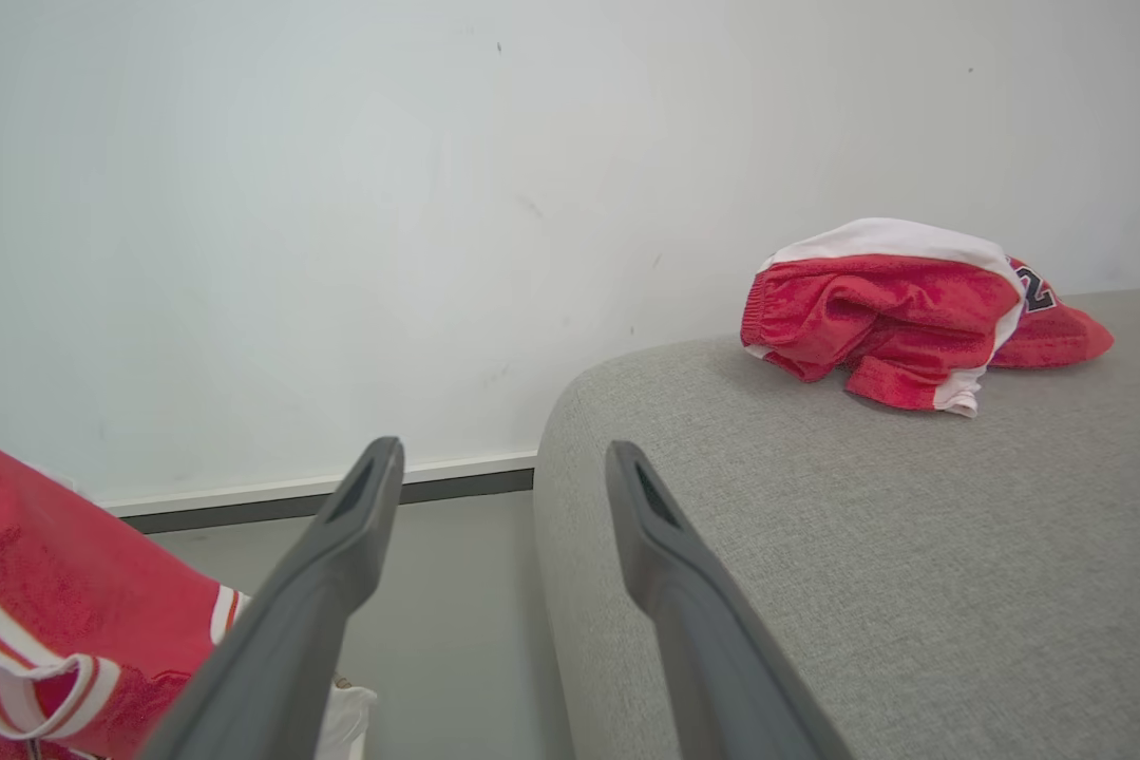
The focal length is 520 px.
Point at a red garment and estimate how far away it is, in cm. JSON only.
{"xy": [894, 299], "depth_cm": 29.9}
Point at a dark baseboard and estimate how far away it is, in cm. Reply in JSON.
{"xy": [499, 481], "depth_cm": 83.3}
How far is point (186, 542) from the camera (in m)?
0.805
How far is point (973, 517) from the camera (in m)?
0.237
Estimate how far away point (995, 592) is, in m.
0.206
